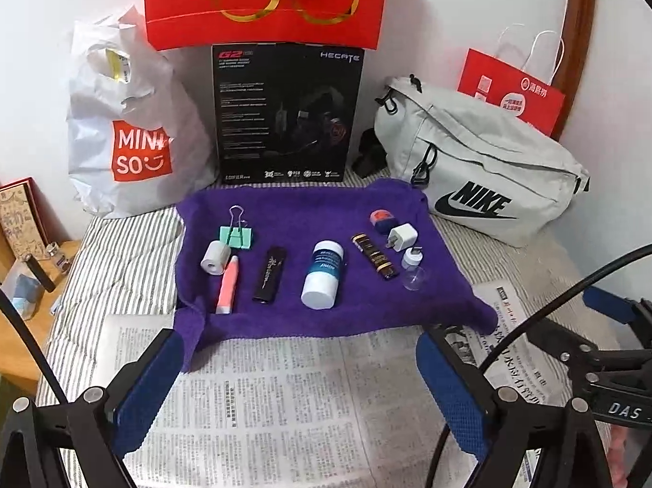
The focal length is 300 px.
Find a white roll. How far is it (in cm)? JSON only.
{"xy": [215, 257], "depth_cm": 32.9}
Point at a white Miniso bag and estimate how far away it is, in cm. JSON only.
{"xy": [132, 137], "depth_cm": 31.2}
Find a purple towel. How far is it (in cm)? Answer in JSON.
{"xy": [315, 205], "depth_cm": 42.5}
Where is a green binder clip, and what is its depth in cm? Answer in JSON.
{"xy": [236, 236], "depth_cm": 37.1}
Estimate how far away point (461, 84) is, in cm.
45.6
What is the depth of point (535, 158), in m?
0.341
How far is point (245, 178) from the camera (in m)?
0.468
